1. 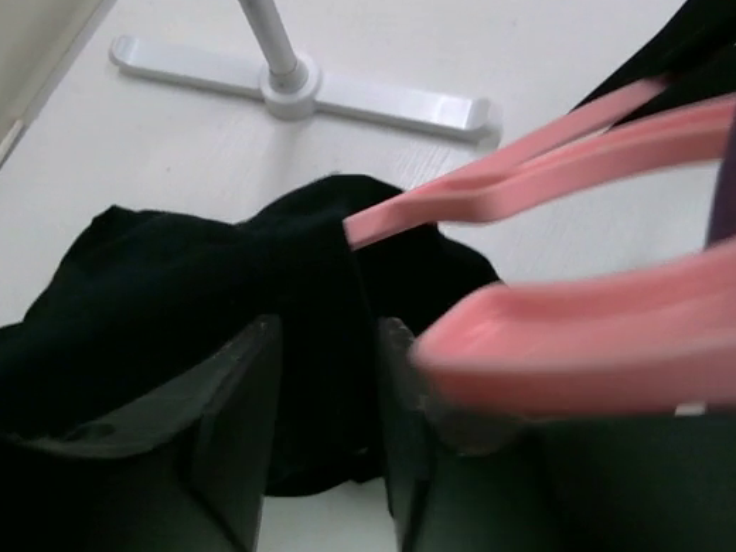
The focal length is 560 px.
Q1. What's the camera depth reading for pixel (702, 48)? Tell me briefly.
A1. Maybe 6.2 inches.

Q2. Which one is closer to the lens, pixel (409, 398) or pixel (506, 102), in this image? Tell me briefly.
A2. Pixel (409, 398) is nearer.

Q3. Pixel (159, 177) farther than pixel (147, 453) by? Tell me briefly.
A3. Pixel (159, 177) is 17.6 inches farther back.

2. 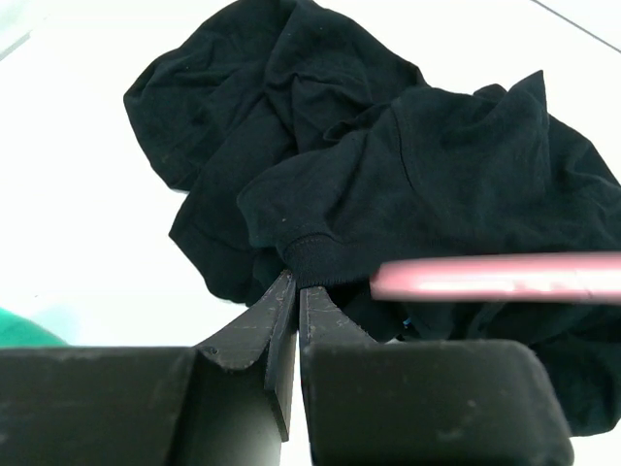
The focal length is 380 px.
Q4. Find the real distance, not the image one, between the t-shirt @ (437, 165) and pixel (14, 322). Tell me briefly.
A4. That's roughly 14.3 inches.

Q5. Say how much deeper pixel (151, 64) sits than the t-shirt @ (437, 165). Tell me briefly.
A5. 5.0 inches, approximately.

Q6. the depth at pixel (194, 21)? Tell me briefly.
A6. Approximately 14.2 inches.

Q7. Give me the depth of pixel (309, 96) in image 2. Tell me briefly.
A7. About 11.4 inches from the camera.

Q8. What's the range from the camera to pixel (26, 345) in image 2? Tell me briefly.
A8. The depth is 12.5 inches.

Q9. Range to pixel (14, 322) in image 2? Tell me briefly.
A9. The camera is 12.8 inches from pixel (14, 322) in image 2.

